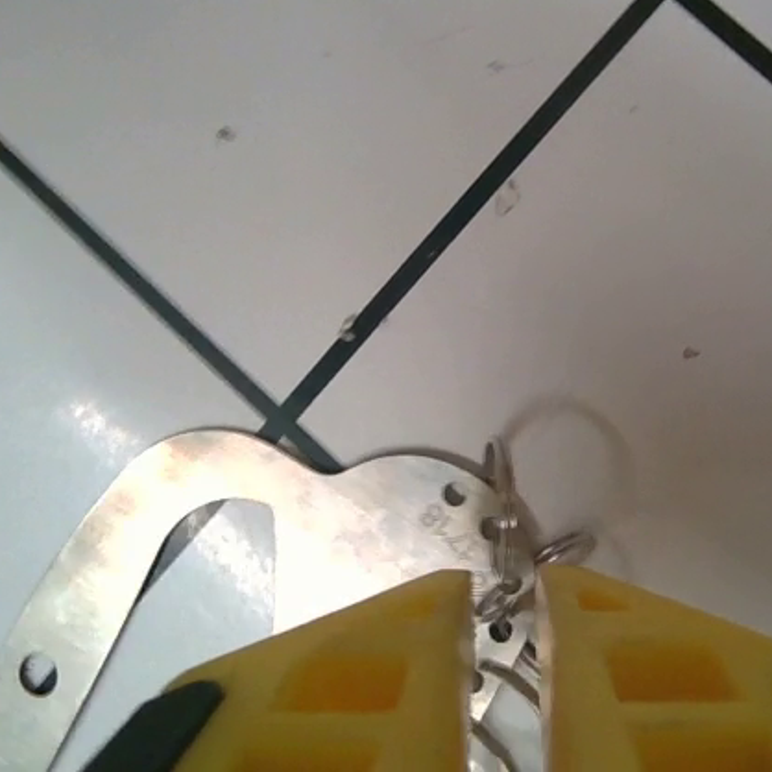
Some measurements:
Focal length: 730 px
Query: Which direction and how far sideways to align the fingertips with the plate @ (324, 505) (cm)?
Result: Best guess: 3.2 cm to the left.
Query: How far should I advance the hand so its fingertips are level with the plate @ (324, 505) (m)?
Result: 0.035 m ahead.
